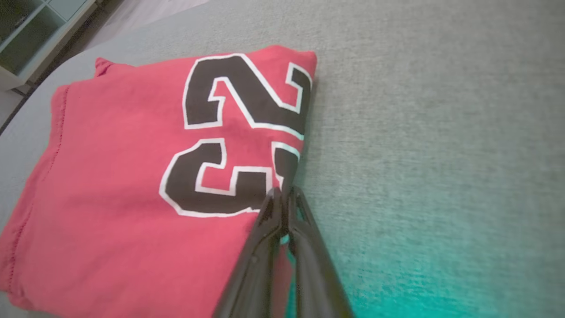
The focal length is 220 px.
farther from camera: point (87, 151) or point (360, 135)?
Point (87, 151)
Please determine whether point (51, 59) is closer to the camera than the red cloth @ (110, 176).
No
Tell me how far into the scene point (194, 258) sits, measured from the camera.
Roughly 3.5in
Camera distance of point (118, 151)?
Roughly 5.0in
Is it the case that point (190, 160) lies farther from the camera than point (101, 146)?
No
